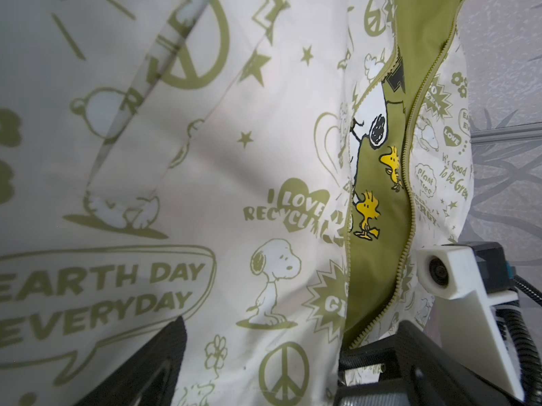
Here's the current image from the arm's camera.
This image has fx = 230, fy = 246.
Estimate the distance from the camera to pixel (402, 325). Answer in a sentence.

I'd estimate 3.4 inches.

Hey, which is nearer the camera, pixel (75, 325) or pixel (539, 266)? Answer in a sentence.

Pixel (75, 325) is in front.

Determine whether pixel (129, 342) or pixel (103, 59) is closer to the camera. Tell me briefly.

Going with pixel (103, 59).

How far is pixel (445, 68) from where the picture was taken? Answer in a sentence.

I'd estimate 11.6 inches.

